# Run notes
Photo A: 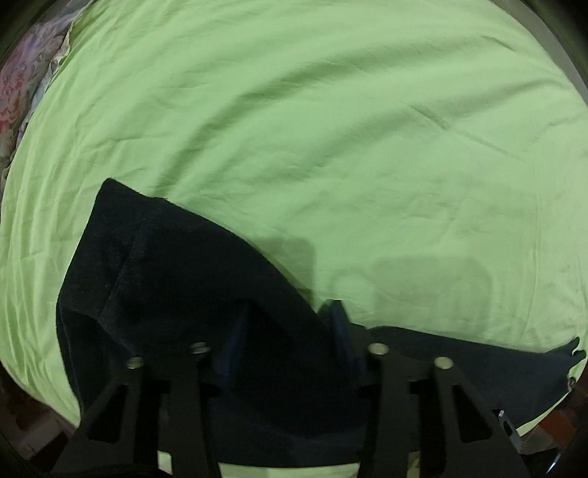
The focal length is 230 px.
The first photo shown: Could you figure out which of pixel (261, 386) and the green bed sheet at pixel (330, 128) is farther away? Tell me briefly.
The green bed sheet at pixel (330, 128) is further away.
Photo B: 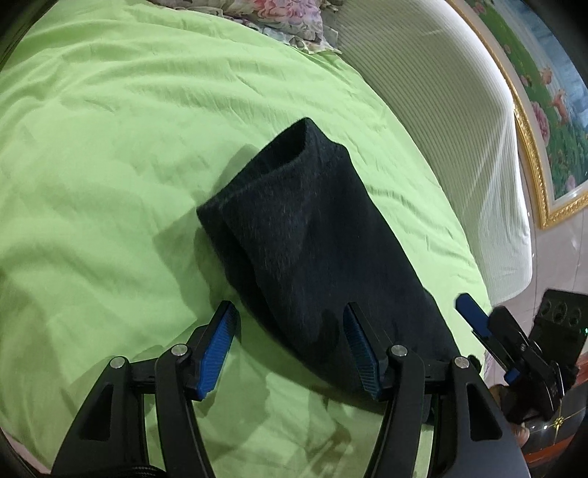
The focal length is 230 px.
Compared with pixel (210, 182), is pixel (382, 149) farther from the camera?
yes
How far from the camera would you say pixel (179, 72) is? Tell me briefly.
Maybe 14.9 cm.
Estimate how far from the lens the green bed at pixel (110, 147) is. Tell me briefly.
It's 10.3 cm away.
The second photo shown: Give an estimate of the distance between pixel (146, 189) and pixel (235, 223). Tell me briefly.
Straight line: 6.5 cm.
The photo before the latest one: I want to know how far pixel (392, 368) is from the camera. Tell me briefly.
It's roughly 6.6 cm from the lens.
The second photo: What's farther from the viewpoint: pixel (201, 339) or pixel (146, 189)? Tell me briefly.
Pixel (146, 189) is deeper.
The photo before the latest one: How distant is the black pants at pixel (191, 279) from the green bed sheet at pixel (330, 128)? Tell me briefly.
approx 13.4 cm
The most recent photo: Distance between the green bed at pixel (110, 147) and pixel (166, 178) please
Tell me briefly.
5.0 cm
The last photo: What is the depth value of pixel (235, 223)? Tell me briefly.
Around 11.1 cm.
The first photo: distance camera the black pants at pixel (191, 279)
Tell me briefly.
Estimated at 13.2 cm.
